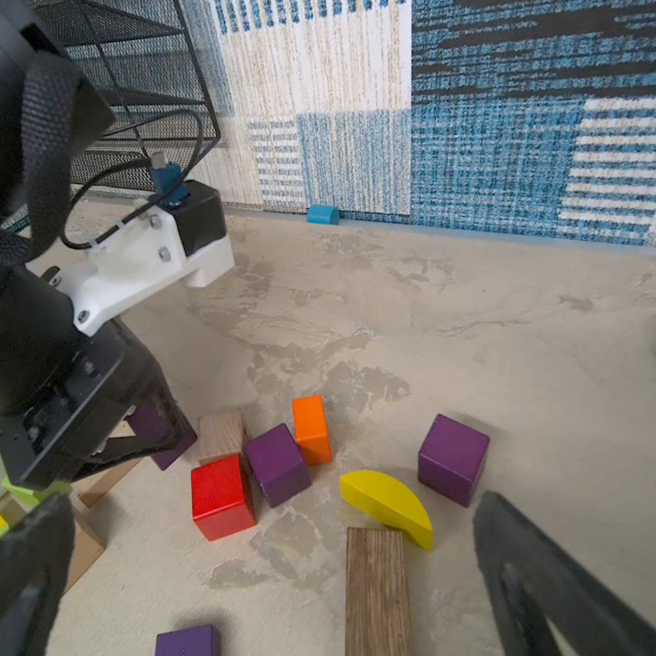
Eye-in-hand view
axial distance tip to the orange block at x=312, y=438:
12.4 centimeters
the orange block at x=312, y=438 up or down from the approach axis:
Down
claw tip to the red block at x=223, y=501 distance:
15.3 centimeters
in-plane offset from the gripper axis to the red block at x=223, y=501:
3.1 centimeters to the left / 11.6 centimeters down
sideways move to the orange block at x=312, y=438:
2.1 centimeters to the right
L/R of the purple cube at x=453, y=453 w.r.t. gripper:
Right
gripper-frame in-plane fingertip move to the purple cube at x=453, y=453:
9.6 centimeters to the right / 8.6 centimeters down
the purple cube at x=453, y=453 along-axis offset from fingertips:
10.1 centimeters
